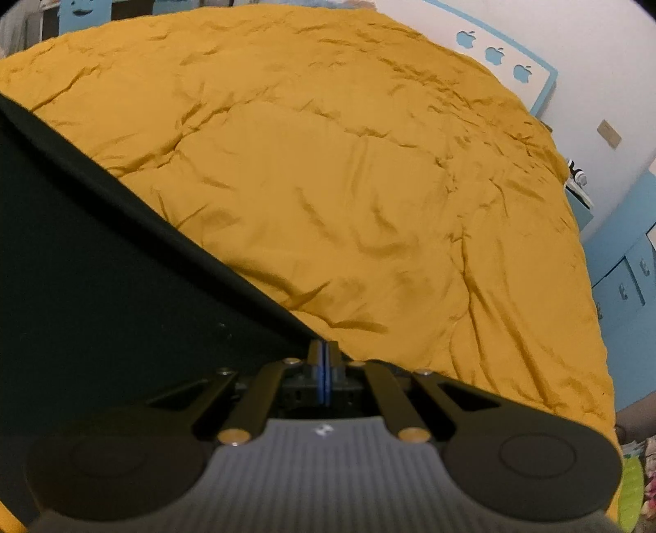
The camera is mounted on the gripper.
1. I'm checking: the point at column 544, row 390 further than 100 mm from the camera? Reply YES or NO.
YES.
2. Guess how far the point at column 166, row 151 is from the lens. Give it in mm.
About 275 mm.
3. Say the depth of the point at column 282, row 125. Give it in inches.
About 14.1 in.
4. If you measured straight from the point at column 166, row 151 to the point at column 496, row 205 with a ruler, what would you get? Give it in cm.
About 46.0 cm.
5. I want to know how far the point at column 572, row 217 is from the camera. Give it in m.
About 0.606 m.
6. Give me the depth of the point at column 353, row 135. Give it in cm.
About 38.9 cm.
